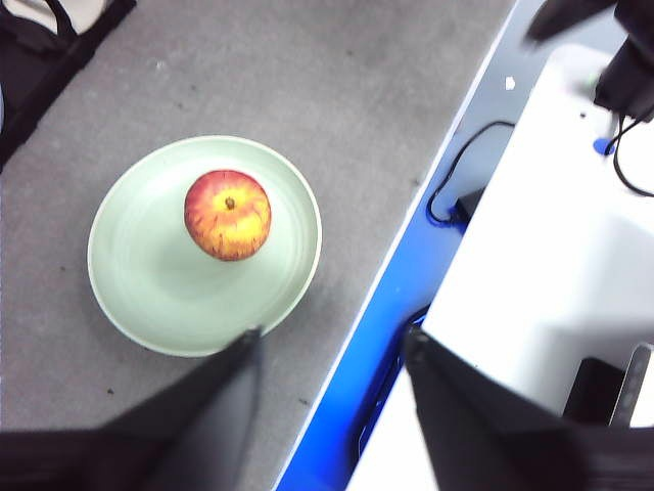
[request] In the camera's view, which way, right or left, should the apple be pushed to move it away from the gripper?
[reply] Left
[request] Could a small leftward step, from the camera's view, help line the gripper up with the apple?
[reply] Yes
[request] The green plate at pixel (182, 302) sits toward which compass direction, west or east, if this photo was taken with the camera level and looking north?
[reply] West
